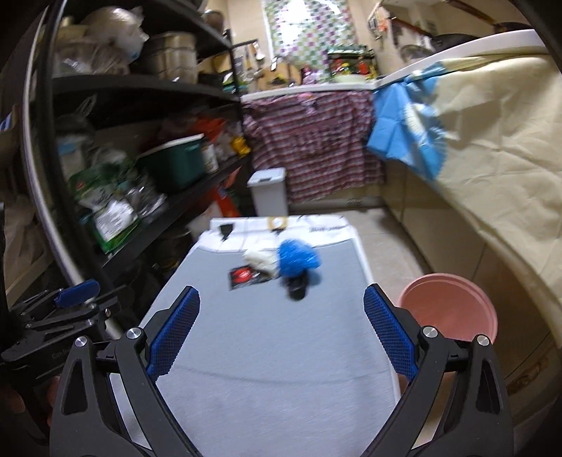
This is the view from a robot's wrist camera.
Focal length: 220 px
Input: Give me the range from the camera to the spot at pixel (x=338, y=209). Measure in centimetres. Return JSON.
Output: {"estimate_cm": 141.5}
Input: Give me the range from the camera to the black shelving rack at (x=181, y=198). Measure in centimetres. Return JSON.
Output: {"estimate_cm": 58.2}
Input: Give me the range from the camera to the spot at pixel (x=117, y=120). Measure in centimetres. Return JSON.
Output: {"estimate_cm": 57.4}
